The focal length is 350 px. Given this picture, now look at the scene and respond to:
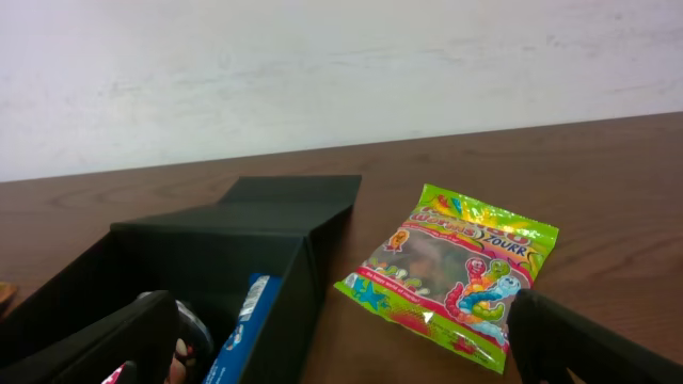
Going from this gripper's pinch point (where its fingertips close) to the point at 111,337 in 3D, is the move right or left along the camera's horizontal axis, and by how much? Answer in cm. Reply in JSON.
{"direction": "left", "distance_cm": 4.5}

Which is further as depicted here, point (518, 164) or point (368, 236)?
point (518, 164)

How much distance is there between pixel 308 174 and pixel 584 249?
1.178 feet

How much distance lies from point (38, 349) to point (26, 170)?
1.938 feet

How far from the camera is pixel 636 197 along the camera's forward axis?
1.254 feet

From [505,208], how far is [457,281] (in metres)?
0.159

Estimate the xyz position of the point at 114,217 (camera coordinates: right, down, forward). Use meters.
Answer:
(-0.328, 0.039, 0.504)

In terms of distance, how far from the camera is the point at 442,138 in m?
0.591

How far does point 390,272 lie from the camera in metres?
0.303

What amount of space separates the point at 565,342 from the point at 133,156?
73.0 centimetres

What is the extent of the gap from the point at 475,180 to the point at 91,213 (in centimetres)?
56.3

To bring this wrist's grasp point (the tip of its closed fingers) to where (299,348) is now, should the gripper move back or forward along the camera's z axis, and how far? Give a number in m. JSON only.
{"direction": "forward", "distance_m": 0.156}

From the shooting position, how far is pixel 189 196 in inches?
20.72

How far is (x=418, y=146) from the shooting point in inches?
22.61

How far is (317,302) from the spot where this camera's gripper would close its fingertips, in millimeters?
210

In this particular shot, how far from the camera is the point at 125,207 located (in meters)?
0.527

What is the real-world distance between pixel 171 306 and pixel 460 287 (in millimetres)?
240

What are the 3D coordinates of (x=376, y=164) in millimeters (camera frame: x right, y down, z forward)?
(58, -39, 536)

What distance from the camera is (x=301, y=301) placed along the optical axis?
0.253 meters

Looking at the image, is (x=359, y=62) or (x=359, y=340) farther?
(x=359, y=62)

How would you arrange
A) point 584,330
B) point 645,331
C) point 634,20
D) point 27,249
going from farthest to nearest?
1. point 634,20
2. point 27,249
3. point 645,331
4. point 584,330

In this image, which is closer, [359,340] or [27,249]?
[359,340]

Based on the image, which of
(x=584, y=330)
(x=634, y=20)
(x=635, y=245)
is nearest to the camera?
(x=584, y=330)

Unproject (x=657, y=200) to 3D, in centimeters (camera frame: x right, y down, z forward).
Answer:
(35.0, 1.1, 37.6)

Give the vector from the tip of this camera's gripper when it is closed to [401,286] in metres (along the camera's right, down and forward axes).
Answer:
(0.053, 0.046, 0.195)

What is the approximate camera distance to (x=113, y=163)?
66.1 centimetres

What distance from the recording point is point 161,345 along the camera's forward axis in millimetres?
87
